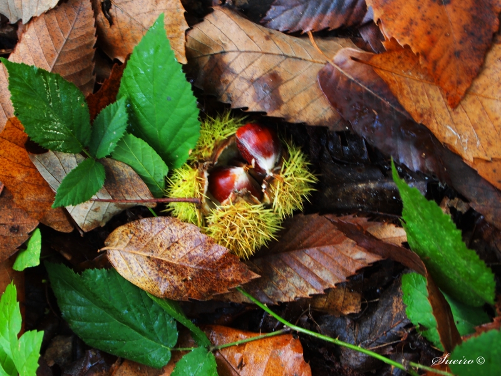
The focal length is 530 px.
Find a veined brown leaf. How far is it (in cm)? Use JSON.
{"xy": [174, 259], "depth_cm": 27.2}
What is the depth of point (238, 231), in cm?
27.1
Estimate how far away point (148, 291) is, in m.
0.275
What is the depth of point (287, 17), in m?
0.287
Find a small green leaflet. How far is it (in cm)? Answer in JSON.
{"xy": [161, 98], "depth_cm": 27.3}
